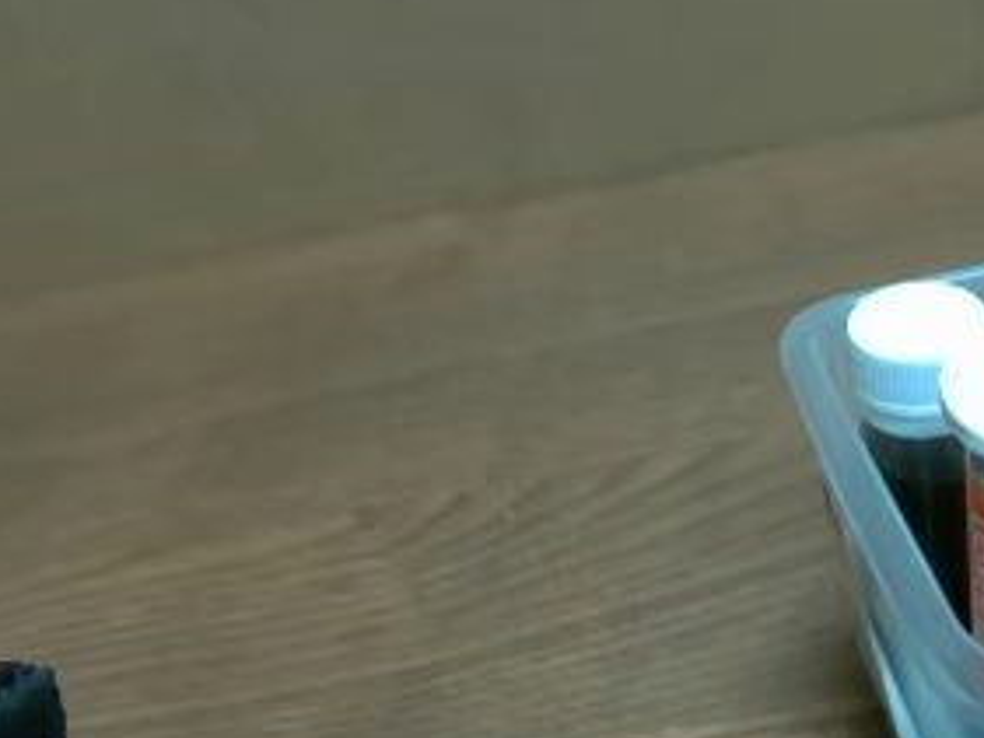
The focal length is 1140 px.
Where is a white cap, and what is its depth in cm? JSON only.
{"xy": [915, 323], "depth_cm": 23.5}
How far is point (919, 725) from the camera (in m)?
0.22
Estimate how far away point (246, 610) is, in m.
0.37
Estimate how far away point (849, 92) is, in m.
0.61
